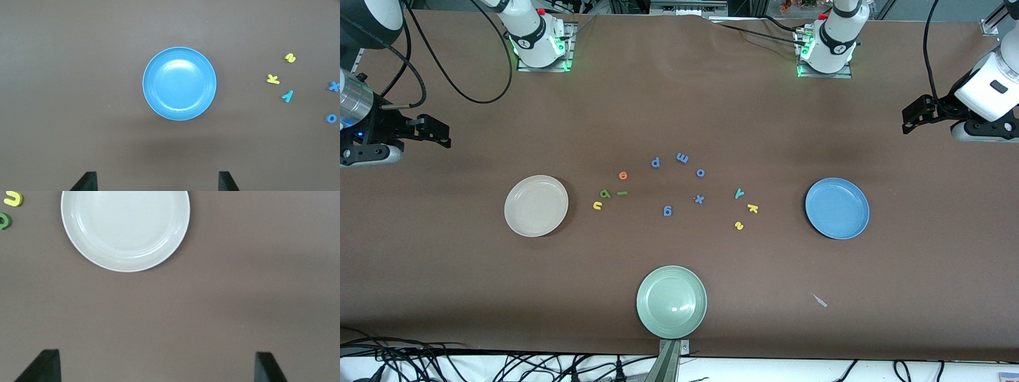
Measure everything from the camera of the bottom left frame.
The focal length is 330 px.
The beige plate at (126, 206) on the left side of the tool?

yep

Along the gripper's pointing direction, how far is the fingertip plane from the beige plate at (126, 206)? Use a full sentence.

Measured along the approach axis, the fingertips are short of the beige plate at (126, 206) by 37.9 cm.

